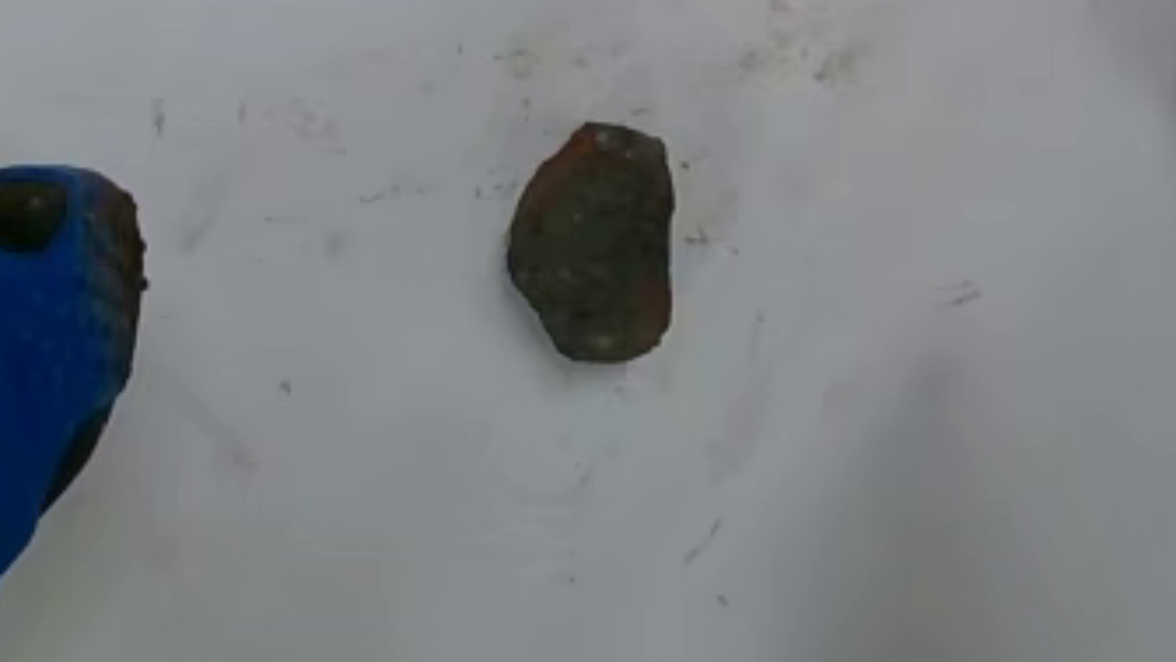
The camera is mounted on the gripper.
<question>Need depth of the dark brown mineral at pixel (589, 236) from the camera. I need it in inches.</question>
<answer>roughly 6.4 inches</answer>
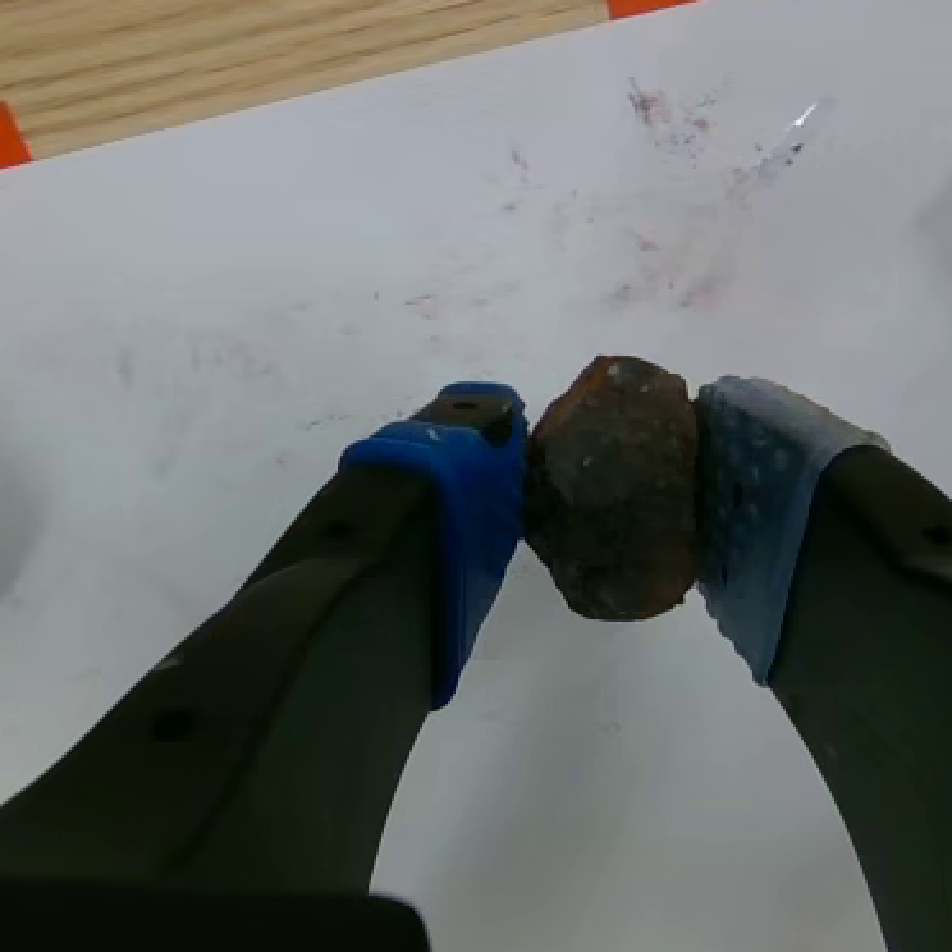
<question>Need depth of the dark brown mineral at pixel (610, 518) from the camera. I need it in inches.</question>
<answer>roughly 5.1 inches</answer>
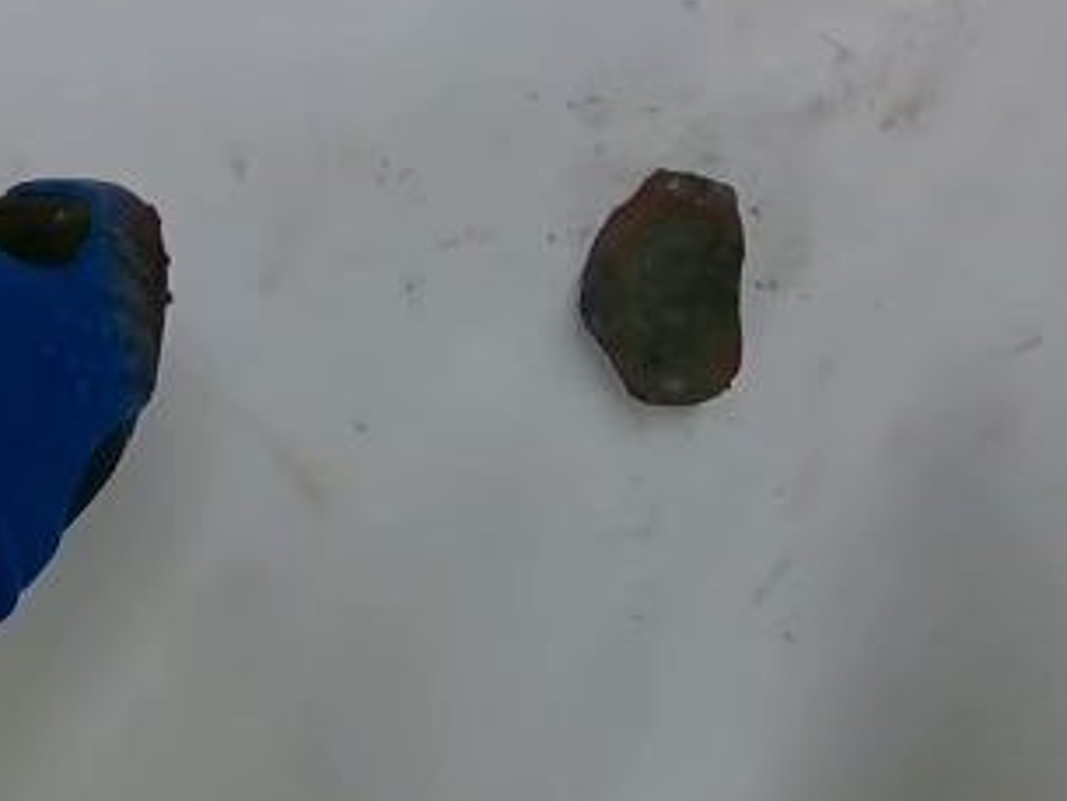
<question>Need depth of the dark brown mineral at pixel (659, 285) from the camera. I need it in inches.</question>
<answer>roughly 6.5 inches</answer>
